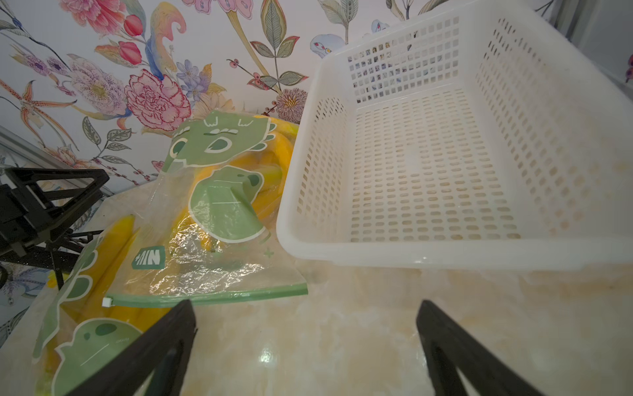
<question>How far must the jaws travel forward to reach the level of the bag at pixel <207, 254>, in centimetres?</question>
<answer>13.1 centimetres</answer>
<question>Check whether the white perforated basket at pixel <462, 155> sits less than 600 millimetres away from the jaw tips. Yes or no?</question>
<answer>yes</answer>
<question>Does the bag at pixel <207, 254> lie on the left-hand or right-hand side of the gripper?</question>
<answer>left</answer>
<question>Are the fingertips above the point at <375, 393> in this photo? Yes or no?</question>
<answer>yes</answer>
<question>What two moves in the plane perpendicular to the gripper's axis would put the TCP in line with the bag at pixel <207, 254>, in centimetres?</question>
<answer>left 11.7 centimetres, down 8.6 centimetres</answer>
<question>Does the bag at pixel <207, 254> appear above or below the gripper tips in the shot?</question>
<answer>above</answer>
